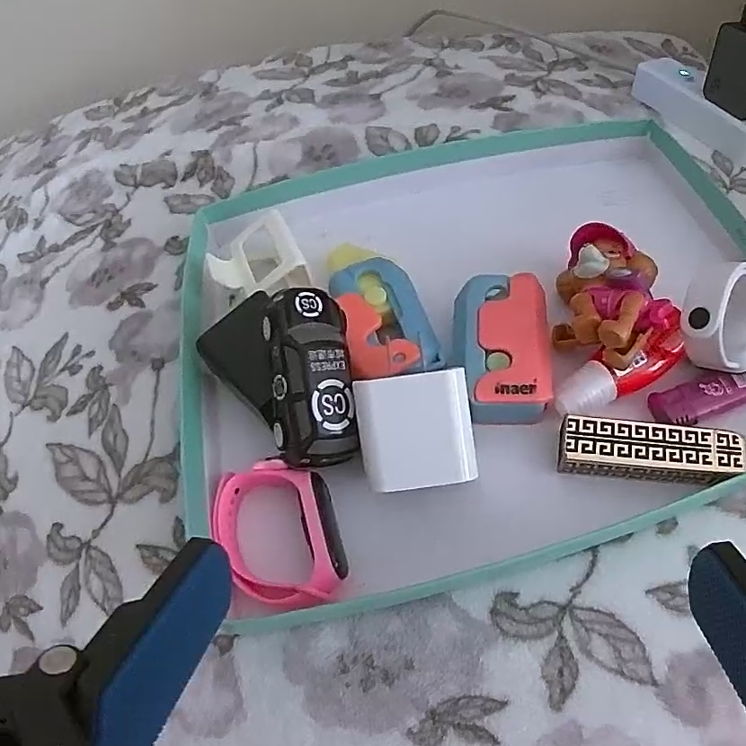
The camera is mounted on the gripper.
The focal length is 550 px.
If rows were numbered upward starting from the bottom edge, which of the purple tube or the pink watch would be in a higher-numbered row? The purple tube
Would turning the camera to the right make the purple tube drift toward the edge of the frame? No
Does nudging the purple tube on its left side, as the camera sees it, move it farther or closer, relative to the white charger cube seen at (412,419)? Farther
